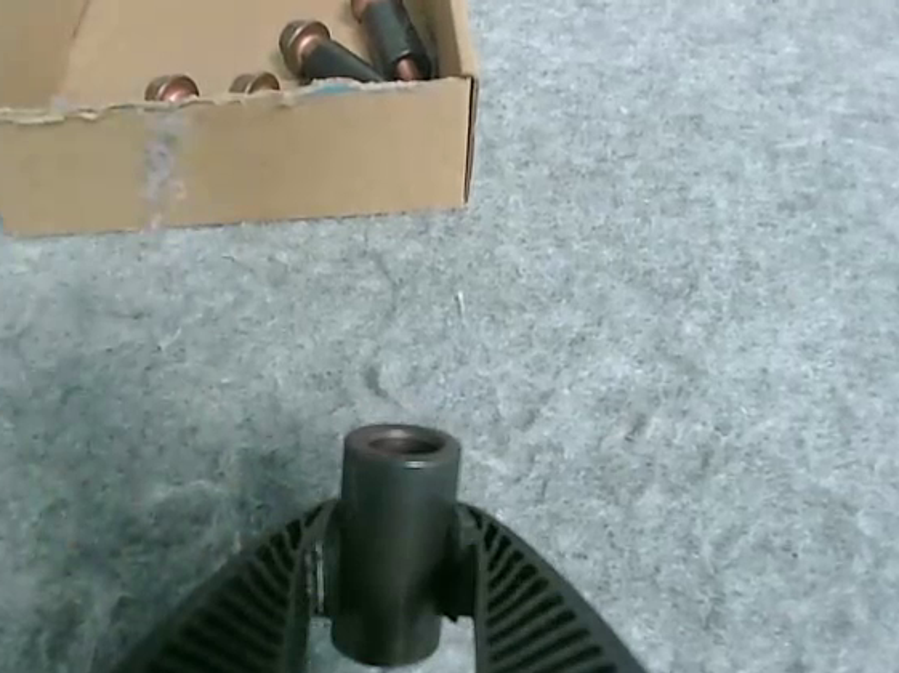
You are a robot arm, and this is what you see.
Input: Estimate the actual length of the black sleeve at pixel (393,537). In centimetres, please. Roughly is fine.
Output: ~4 cm
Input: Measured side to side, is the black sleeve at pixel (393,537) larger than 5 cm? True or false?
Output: False
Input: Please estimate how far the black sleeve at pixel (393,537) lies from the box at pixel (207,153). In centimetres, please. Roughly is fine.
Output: ~15 cm
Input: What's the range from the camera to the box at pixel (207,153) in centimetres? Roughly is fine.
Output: ~21 cm
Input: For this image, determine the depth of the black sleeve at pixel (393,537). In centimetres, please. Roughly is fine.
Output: ~11 cm
